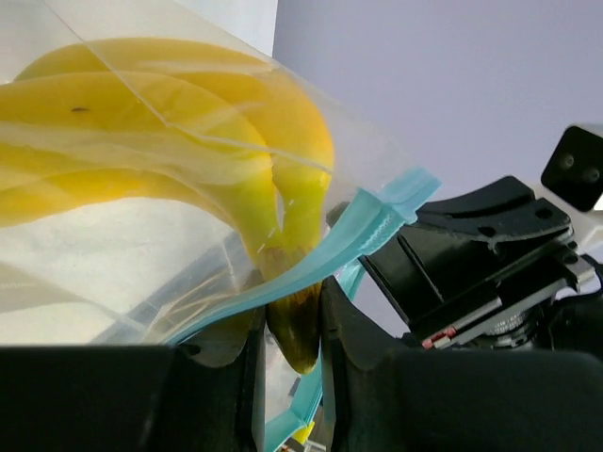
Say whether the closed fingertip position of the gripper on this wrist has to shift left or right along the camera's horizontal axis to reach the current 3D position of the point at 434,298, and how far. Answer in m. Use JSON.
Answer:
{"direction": "right", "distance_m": 0.075}

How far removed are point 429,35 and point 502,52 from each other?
0.435ft

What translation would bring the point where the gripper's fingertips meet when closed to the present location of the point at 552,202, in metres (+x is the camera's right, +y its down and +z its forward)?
(0.152, -0.035, 0.070)

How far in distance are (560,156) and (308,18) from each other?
2.079ft

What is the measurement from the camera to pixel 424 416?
34 millimetres

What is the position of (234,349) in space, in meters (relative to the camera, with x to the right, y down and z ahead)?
(-0.013, 0.023, 0.070)

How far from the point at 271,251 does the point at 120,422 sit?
3.99 inches

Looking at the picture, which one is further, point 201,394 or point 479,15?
point 479,15

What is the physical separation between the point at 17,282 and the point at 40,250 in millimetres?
30

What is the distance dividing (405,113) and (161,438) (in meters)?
0.774

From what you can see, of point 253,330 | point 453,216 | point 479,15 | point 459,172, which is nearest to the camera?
point 253,330

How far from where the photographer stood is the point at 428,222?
0.184 meters

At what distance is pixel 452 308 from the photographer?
0.653ft

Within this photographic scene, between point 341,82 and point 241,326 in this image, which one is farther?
point 341,82

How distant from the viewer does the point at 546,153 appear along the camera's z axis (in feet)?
2.232

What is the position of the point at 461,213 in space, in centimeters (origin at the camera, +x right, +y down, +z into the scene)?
(8.6, -0.9, 19.8)

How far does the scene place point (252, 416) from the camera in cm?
7.1

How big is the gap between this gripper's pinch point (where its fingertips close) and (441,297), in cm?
9.6

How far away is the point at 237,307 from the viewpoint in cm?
9.8

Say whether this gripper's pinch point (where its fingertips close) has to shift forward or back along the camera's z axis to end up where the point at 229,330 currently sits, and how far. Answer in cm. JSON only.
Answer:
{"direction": "back", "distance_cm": 6.5}

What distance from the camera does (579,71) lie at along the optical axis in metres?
0.622

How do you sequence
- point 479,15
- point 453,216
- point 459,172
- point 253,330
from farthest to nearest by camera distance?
1. point 459,172
2. point 479,15
3. point 453,216
4. point 253,330

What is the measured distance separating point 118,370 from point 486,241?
19.1 centimetres

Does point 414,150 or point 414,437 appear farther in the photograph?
point 414,150

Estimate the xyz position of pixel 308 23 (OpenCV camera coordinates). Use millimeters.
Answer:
(11, -407, 719)

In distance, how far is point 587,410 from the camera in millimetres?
30

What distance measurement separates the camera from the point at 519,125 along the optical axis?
678mm
